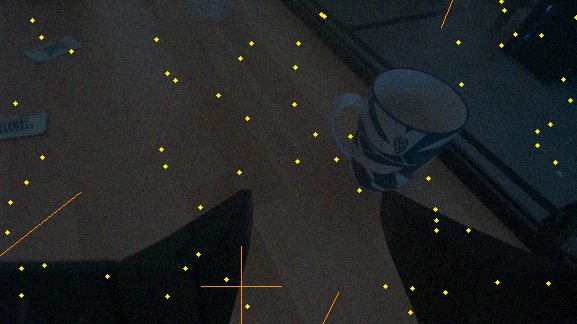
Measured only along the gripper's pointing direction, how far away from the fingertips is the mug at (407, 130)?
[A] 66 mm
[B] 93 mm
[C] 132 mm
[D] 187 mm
[C]
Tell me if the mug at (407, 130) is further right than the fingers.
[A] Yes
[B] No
[A]
